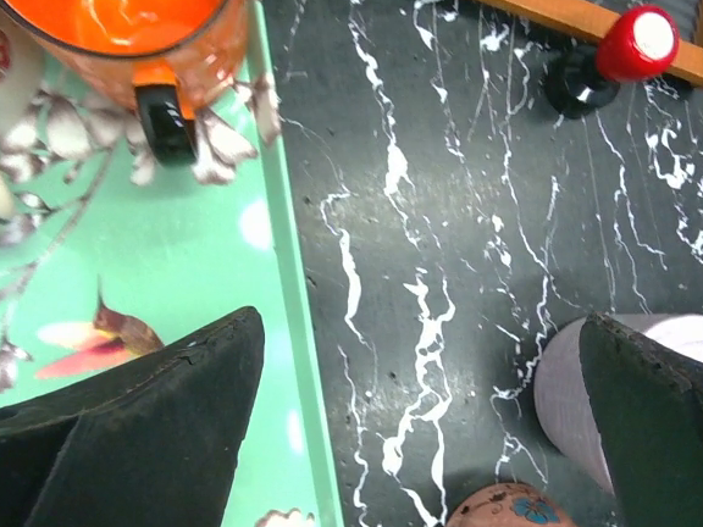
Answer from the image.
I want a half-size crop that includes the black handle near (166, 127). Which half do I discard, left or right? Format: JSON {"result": "right"}
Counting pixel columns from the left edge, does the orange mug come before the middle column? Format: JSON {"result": "yes"}
